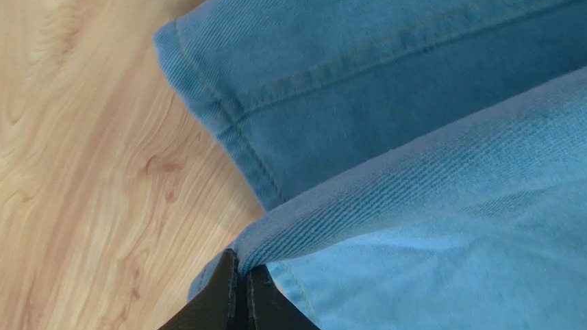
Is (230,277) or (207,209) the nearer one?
(230,277)

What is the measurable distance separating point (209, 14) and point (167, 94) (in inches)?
1.98

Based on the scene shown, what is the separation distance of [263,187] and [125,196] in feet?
0.307

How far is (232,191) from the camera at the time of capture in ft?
0.791

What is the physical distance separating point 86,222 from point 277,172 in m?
0.144

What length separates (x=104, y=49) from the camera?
216mm

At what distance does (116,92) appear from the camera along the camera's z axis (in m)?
0.226

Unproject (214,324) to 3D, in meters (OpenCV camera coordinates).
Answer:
(-0.015, 0.030, 0.081)

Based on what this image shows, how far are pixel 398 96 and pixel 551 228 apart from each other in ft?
0.306

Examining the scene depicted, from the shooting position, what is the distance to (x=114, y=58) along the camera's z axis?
21.7 cm

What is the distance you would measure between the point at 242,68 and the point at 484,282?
0.527ft

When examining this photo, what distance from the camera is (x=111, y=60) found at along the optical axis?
0.714 ft

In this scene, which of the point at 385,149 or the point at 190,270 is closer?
the point at 385,149

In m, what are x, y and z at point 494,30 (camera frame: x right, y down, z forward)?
(0.075, -0.050, 0.181)

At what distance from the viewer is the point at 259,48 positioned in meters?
0.195

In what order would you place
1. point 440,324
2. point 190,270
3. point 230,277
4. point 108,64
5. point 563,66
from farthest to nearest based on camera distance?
point 190,270 > point 440,324 > point 108,64 > point 563,66 > point 230,277

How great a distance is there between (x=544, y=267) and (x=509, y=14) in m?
0.121

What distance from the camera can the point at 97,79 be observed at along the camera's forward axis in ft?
0.736

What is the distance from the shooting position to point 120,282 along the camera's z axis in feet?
0.980

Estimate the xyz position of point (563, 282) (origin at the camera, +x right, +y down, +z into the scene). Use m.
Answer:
(0.129, 0.057, 0.224)

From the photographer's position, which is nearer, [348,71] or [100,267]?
[348,71]

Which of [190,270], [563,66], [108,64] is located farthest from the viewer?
[190,270]

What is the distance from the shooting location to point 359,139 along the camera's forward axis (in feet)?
0.674
